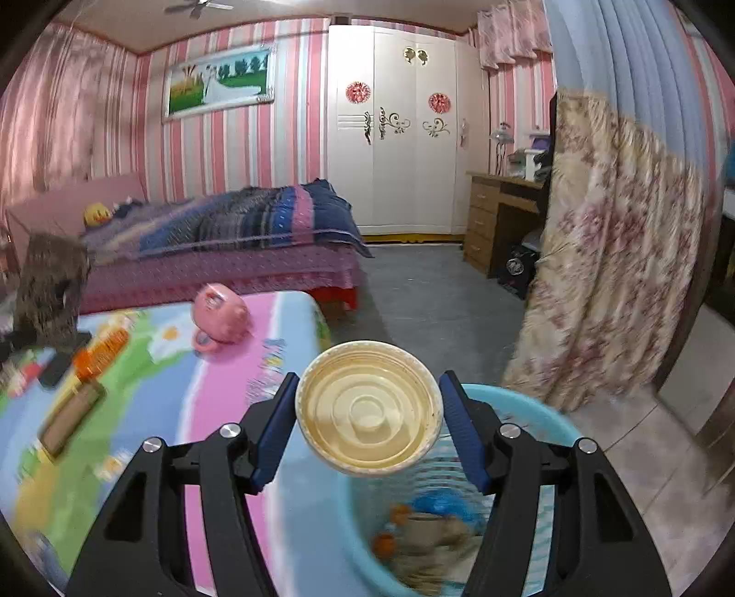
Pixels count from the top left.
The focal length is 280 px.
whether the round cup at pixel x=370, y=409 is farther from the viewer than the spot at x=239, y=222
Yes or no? no
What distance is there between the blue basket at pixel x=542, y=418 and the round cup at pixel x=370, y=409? 25.6 cm
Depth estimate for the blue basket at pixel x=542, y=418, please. 25.1 cm
